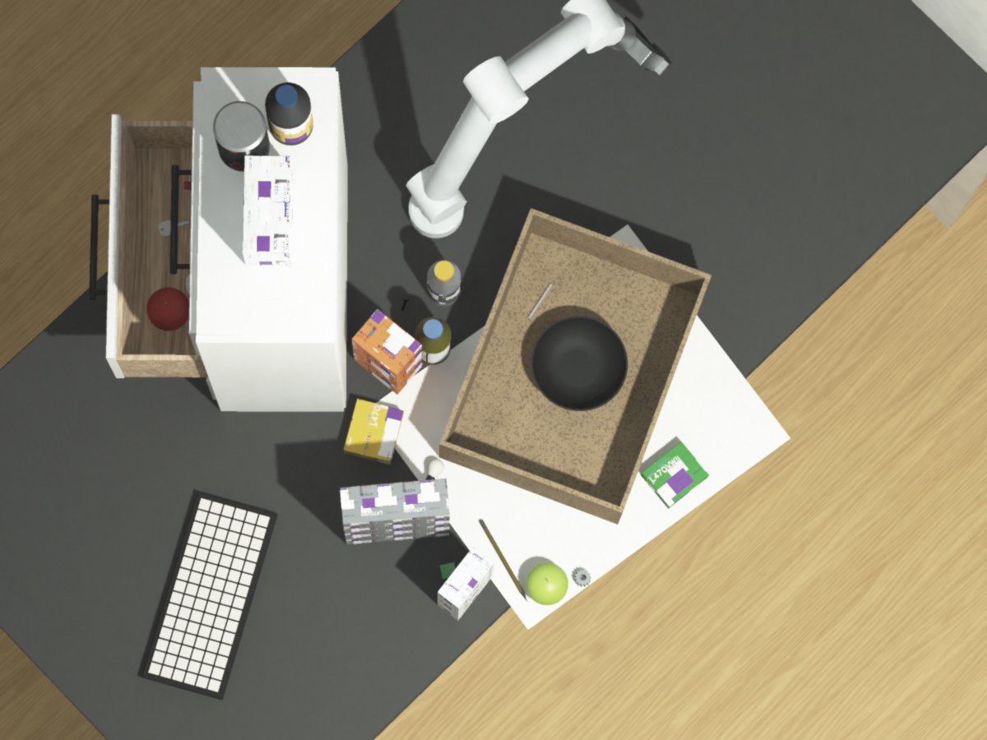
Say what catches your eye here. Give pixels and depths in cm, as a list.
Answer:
- box [373, 432]: 469.0 cm
- cube [447, 571]: 465.3 cm

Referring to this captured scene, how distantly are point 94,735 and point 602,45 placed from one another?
170.4cm

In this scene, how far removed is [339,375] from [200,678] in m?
0.54

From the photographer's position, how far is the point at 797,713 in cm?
540.4

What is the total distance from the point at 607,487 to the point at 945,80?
34.17 inches

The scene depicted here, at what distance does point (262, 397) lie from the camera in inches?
181.58

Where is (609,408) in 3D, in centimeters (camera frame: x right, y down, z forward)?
(18.4, 6.0, 473.1)

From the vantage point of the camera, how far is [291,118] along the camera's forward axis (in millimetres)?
4176

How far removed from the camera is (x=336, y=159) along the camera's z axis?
4278 millimetres

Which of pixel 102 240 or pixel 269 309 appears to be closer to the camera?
pixel 269 309

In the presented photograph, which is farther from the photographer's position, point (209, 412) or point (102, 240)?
point (102, 240)

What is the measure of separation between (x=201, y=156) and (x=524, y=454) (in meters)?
0.77

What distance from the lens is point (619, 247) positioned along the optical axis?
15.317 feet

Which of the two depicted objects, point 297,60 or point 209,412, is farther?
point 297,60

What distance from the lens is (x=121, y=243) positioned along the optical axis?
4.46 metres

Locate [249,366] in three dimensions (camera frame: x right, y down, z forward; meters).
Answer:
(-0.356, -0.005, 4.381)

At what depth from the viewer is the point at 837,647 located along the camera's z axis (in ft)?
17.81

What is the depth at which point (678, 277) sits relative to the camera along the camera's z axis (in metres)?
4.71
